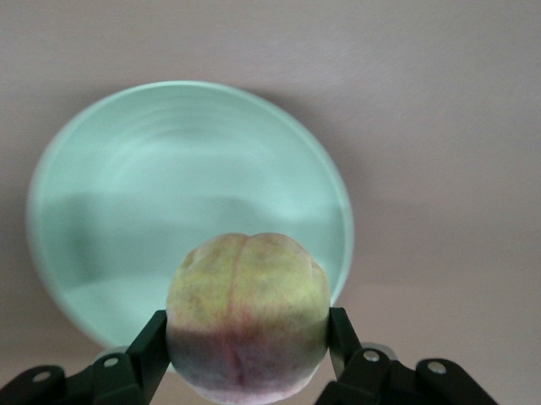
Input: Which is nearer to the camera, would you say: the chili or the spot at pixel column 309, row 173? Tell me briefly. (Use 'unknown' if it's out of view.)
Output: unknown
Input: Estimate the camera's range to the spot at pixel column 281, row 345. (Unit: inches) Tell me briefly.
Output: Roughly 5.0 inches from the viewpoint.
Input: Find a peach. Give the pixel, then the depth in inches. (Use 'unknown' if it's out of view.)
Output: column 247, row 316, 5.0 inches
